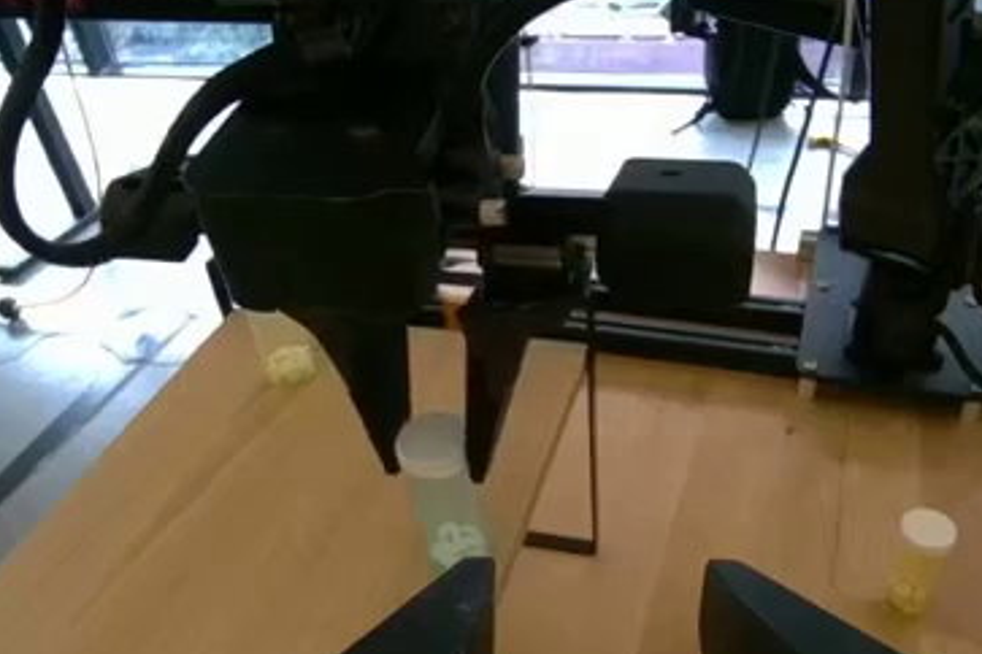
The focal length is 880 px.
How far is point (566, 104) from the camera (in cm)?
307.3
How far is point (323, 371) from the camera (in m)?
0.424
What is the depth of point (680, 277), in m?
0.229
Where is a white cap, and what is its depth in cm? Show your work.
Pixel: (434, 436)
Edge pixels: (396, 444), (463, 444)
Size in pixels = 463 - 396 = 67 px
True size ~ 2.2 cm
Depth = focal length * true size / size in pixels = 880 * 2.2 / 67 = 28.9 cm
